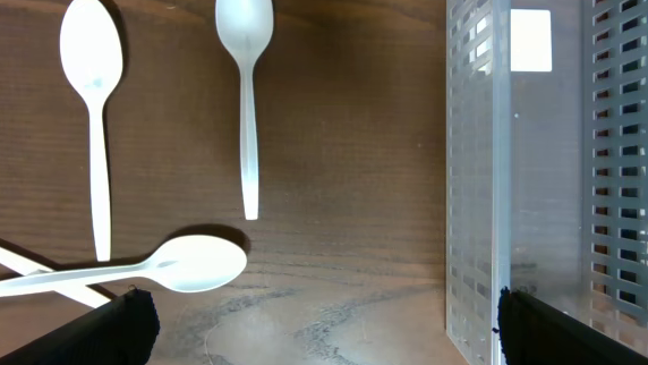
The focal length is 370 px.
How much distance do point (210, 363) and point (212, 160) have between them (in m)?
0.137

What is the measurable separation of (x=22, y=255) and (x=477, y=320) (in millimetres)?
286

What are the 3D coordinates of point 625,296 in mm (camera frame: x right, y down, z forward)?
(200, 76, 242)

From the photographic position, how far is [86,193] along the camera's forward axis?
240mm

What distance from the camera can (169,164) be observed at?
0.245m

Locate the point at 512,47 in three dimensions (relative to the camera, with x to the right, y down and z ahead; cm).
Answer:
(13.7, -9.8, 26.5)

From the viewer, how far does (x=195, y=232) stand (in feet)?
0.810

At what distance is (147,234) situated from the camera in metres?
0.244

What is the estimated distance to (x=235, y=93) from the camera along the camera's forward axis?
0.815ft

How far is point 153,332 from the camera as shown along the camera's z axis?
9.7cm

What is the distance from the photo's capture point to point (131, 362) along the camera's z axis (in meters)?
0.086

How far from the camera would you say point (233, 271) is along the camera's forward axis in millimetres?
244

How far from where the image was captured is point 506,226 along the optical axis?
0.180m

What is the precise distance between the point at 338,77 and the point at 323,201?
0.086 metres

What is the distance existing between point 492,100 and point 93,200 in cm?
24.8

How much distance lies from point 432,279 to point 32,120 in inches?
11.40

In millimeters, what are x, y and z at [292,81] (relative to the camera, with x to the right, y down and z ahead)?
(-22, -70, 252)

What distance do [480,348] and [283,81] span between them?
8.04 inches
